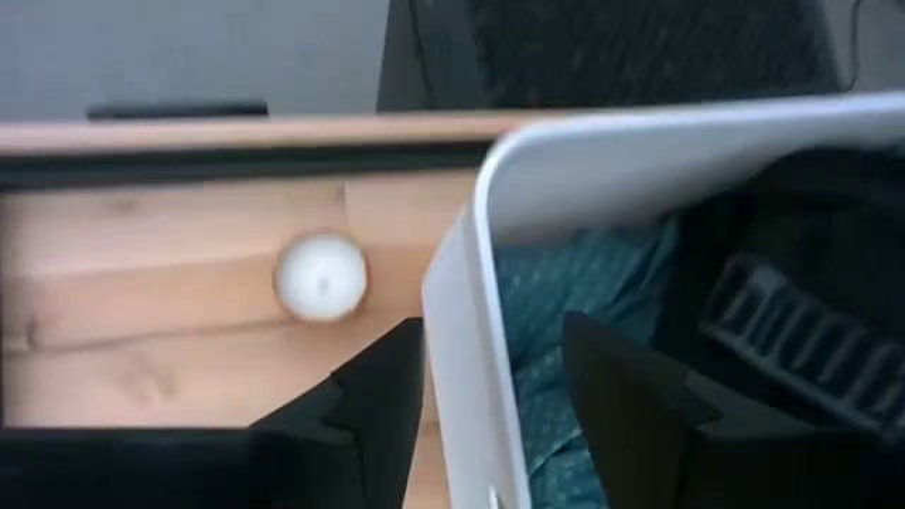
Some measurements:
gripper approach offset of the small white disc at column 321, row 275 ... 0.165 m
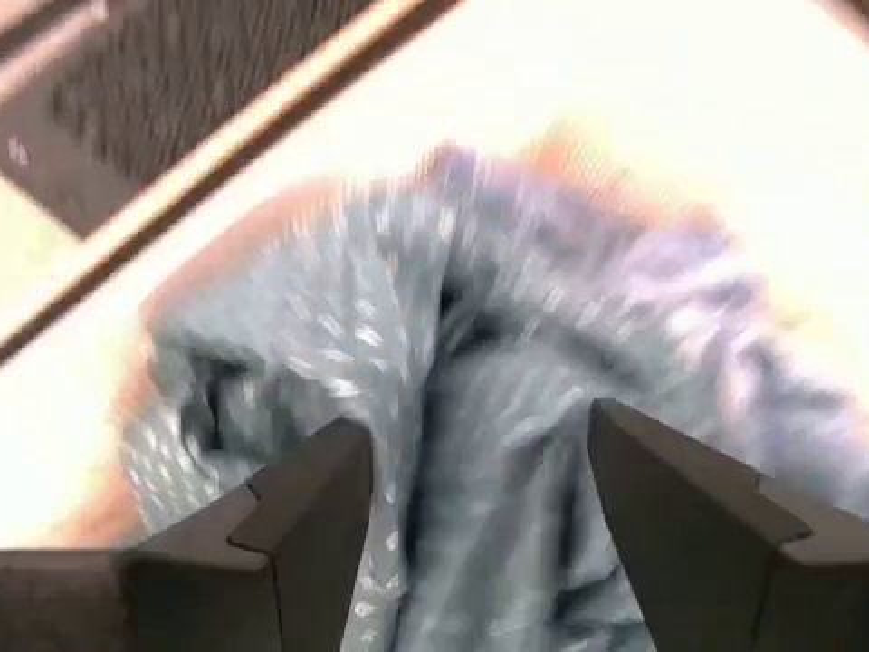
gripper approach offset of the blue-grey patterned cloth at column 518, row 310 ... 0.191 m
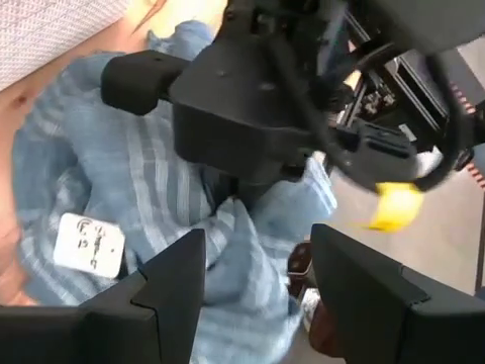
gripper approach offset of the white label at column 91, row 246 ... 0.098 m
